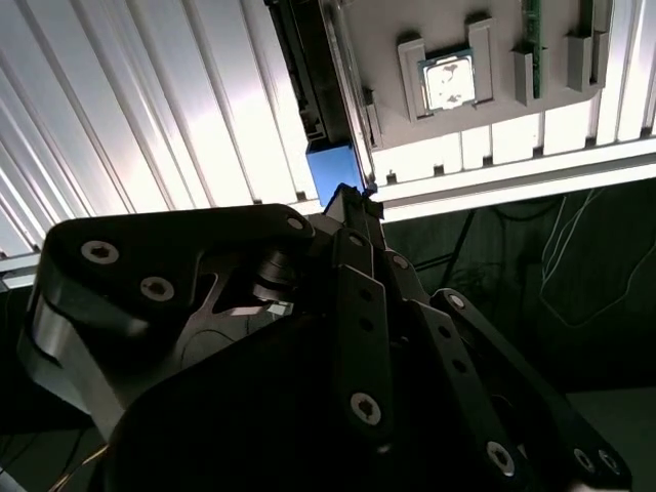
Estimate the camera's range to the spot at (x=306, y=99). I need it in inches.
6.5 inches
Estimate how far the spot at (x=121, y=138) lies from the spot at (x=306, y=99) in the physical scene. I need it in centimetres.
24.1 centimetres
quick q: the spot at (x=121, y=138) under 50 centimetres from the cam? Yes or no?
yes
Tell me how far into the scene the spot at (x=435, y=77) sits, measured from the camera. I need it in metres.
0.283 metres
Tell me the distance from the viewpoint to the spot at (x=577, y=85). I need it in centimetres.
27.6 centimetres
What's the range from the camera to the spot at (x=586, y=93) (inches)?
11.5 inches
